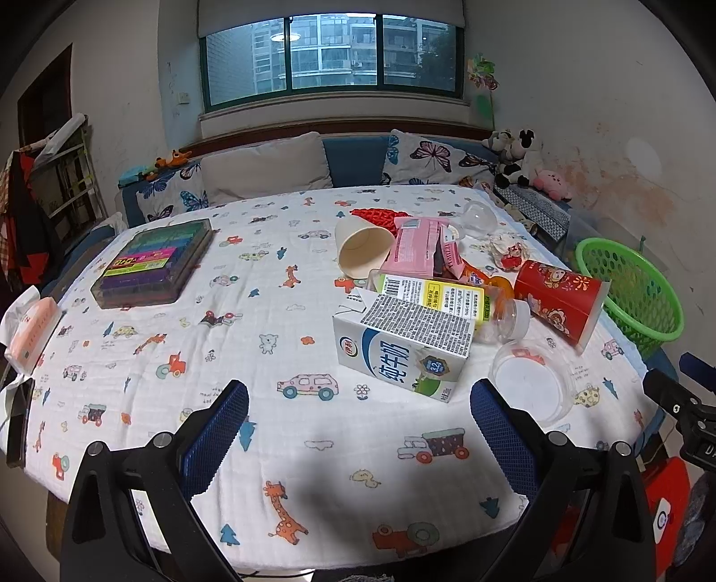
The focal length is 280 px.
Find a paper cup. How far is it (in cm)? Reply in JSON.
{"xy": [364, 245], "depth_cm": 33.4}
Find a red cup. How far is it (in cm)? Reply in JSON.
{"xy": [568, 300], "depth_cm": 23.2}
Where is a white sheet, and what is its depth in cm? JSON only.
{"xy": [331, 453], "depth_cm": 18.9}
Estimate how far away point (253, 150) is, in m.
1.05
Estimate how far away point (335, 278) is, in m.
0.35
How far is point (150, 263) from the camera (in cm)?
33.7
